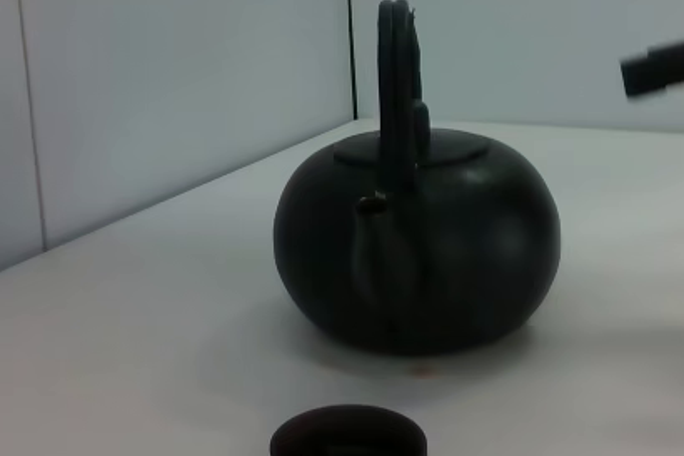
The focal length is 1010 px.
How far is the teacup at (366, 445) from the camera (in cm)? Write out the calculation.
Physical span ≈ 5.1 cm
Edge pixels: (271, 445), (426, 445)
Span in pixels = 426 − 271 = 155 px
Depth = focal length × physical span / span in pixels = 1010 × 5.1 / 155 = 33.2 cm
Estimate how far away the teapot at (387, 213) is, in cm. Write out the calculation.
Physical span ≈ 11.6 cm
Edge pixels: (288, 291), (485, 137)
Span in pixels = √((485 − 288)² + (291 − 137)²) = 250 px
Depth = focal length × physical span / span in pixels = 1010 × 11.6 / 250 = 46.9 cm
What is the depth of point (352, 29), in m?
0.959
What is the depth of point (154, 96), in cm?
73.9
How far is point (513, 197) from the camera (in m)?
0.448
